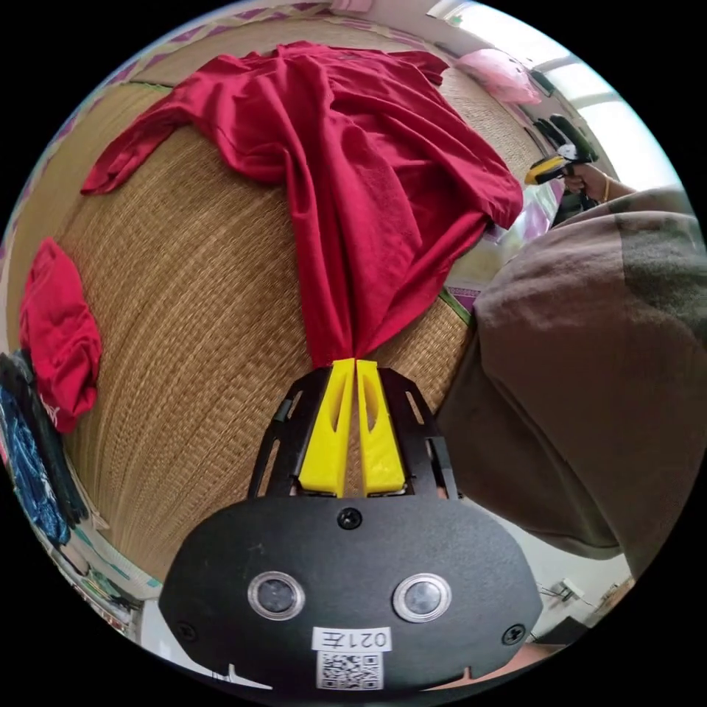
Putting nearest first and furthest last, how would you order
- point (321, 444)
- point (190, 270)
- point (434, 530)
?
point (434, 530) → point (321, 444) → point (190, 270)

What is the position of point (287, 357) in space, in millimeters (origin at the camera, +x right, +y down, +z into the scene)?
(-72, -2, 212)

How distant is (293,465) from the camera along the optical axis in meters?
0.07

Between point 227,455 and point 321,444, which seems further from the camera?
point 227,455

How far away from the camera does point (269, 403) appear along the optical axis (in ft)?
0.69

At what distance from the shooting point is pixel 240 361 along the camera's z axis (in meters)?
0.20

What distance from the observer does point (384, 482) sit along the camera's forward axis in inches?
2.44

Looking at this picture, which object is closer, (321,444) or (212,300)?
(321,444)

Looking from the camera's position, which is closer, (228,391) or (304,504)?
(304,504)

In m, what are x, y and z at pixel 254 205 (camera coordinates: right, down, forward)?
(-0.118, -0.179, 0.185)

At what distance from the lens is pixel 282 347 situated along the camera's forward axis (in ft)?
0.69

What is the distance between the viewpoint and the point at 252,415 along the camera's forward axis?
0.681ft

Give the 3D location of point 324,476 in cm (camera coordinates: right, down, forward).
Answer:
(-1.1, 4.0, 6.3)

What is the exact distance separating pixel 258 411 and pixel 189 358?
0.10 meters

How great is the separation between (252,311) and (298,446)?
0.17 metres

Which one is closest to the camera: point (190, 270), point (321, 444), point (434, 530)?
point (434, 530)

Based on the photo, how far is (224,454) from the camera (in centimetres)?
20.1

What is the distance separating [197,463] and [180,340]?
0.491ft

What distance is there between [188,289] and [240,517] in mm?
235

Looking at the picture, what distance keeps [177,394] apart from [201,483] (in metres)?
0.12

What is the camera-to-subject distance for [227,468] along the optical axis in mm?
203

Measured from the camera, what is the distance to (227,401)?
199 mm

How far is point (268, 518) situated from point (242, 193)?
0.984ft
